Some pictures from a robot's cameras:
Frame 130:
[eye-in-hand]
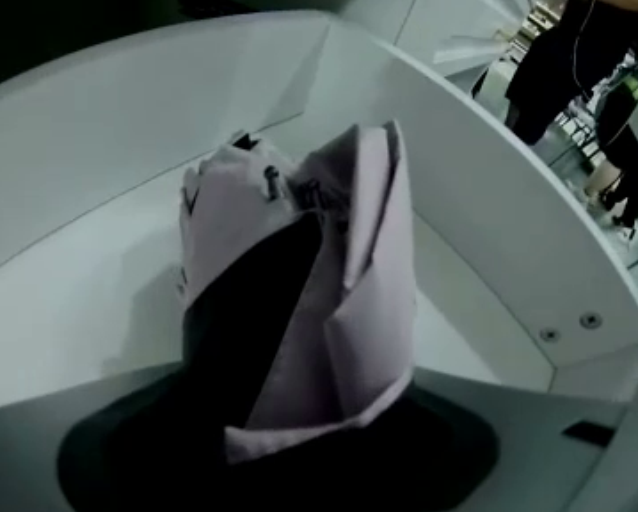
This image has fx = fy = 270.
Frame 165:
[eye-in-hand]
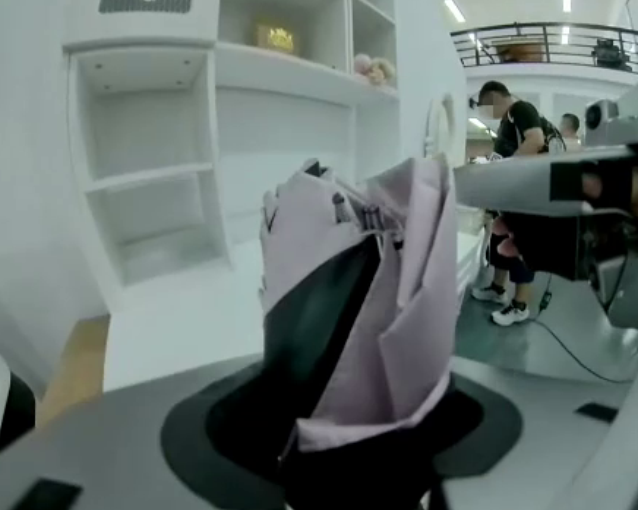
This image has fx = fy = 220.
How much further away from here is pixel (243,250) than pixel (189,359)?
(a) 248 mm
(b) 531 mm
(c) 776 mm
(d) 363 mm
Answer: d
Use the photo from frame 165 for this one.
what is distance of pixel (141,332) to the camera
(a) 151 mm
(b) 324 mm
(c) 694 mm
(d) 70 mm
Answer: b
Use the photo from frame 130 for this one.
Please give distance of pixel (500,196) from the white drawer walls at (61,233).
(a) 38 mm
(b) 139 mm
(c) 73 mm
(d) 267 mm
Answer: d
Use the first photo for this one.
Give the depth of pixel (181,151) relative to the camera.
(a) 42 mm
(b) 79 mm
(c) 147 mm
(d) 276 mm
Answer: c
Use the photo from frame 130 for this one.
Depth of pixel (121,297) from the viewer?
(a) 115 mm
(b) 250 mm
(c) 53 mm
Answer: a
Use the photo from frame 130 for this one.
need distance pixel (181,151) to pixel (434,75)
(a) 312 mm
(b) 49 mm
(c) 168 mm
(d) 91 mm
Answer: c
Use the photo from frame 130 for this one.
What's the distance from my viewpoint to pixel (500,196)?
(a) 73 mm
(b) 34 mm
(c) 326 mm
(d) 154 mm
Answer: d
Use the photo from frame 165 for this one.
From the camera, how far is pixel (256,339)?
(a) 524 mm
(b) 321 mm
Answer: b
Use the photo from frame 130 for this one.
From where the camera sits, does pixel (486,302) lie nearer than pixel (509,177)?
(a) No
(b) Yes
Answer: a
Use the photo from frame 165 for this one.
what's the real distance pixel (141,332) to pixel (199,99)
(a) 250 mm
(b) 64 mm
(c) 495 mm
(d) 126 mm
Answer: c
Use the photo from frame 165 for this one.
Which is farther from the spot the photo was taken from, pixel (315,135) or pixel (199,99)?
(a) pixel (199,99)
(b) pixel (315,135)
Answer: b
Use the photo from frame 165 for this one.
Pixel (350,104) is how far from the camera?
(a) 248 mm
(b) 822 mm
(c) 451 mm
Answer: b
